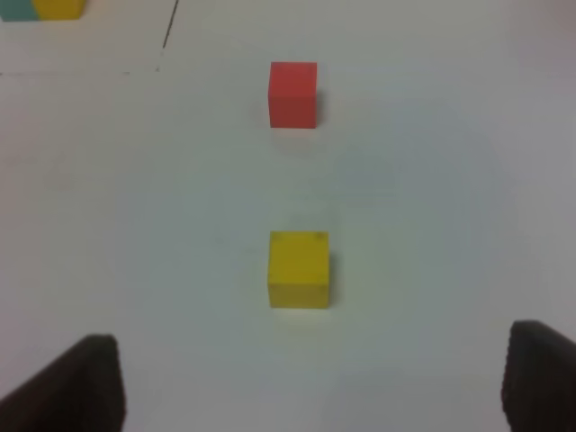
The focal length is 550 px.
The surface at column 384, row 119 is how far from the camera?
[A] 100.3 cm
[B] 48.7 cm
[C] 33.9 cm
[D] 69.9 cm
[B]
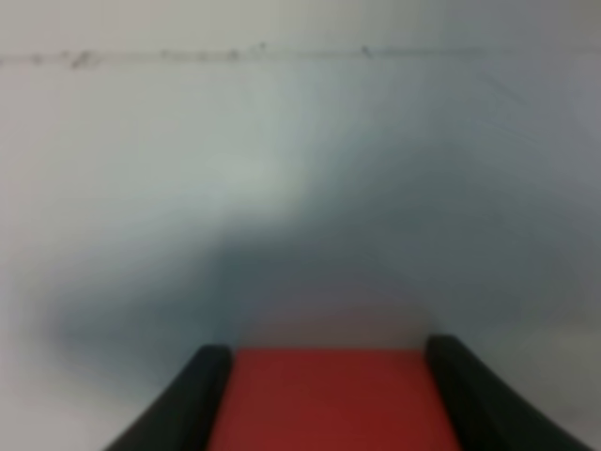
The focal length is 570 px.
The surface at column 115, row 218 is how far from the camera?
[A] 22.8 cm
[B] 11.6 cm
[B]
